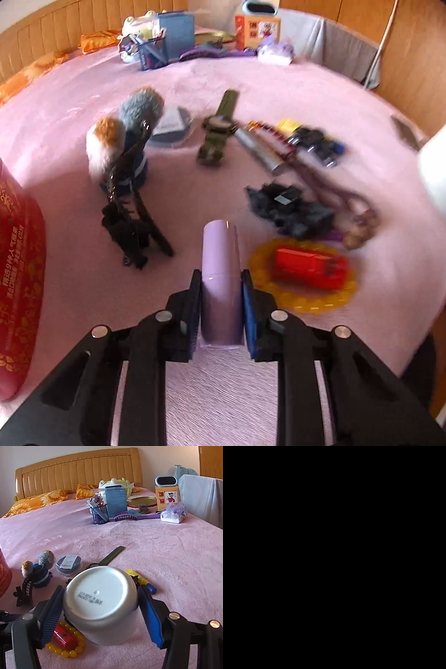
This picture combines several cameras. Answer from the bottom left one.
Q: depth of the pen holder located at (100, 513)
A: Approx. 72.6cm
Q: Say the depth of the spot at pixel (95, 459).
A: Approx. 159.2cm
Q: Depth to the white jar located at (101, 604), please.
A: Approx. 10.0cm
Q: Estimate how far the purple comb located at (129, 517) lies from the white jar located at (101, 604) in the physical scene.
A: Approx. 69.2cm
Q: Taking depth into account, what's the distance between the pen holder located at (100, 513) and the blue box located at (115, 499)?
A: Approx. 12.8cm
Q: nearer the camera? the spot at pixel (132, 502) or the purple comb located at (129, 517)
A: The purple comb located at (129, 517)
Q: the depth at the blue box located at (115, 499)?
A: Approx. 75.6cm
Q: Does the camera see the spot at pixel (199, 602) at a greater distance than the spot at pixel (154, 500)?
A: No
